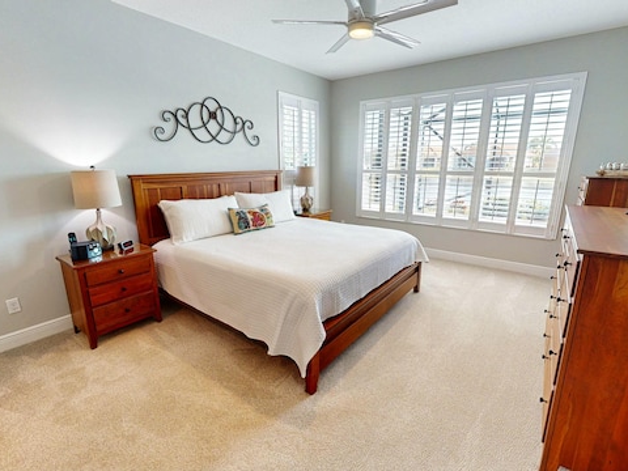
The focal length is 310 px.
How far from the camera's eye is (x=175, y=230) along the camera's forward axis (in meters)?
2.88

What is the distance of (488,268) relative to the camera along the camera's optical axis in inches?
159

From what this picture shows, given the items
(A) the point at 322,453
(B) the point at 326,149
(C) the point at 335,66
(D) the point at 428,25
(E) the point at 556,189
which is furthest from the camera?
(B) the point at 326,149

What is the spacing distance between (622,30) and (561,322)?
11.0 ft

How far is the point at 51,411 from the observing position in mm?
1807

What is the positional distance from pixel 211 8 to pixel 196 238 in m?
2.02

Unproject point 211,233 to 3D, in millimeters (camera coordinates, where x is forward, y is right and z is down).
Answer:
(3061, -1000, -18)

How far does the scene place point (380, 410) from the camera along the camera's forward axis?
181 cm

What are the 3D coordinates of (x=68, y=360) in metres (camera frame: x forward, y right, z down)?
(2.26, -1.76, 0.90)

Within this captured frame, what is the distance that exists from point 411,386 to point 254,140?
10.8 ft

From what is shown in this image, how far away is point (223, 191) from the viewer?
12.0 feet

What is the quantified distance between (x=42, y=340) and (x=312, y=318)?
2.28 meters

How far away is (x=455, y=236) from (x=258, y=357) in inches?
128

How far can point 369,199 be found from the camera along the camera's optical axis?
16.6ft

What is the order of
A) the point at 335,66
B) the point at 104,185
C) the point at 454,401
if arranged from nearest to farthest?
1. the point at 454,401
2. the point at 104,185
3. the point at 335,66

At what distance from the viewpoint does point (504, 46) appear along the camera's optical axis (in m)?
3.53

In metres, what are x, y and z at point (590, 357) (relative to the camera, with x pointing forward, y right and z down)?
(1.19, 1.06, 0.47)

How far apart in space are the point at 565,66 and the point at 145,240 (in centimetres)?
470

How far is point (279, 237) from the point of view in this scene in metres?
3.02

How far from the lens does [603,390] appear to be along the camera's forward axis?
1194mm

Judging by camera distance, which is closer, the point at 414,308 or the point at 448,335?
the point at 448,335

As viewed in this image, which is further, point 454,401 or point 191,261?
point 191,261

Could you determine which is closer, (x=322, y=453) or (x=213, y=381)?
(x=322, y=453)
